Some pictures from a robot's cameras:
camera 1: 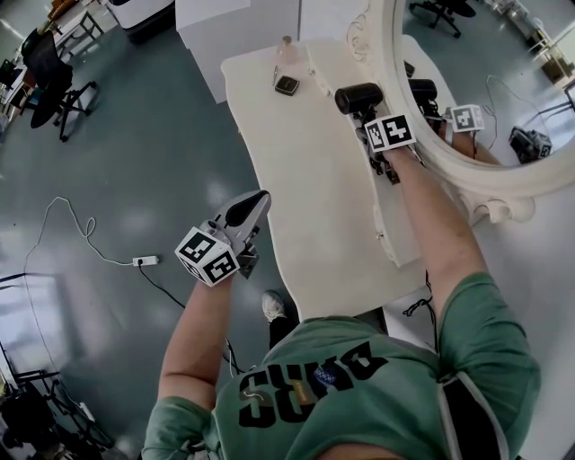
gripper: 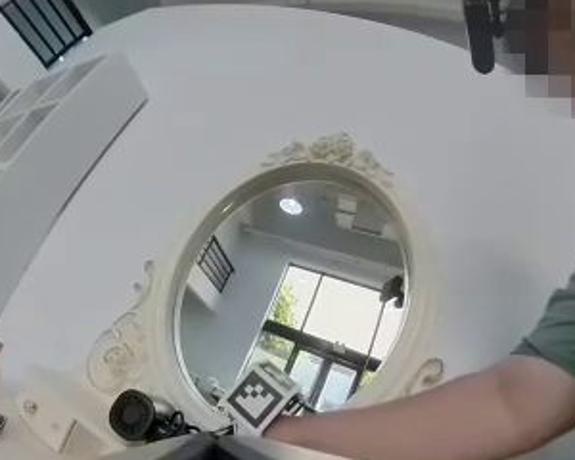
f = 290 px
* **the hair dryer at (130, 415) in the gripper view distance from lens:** 0.302 meters.
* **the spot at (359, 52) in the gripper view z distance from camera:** 1.118 meters.
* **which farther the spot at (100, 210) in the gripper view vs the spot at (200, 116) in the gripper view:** The spot at (200, 116) in the gripper view.
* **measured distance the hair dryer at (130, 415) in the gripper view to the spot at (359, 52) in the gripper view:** 1.346 meters.
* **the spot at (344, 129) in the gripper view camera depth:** 0.850 meters.
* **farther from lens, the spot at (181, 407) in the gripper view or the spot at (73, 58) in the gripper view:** The spot at (73, 58) in the gripper view.
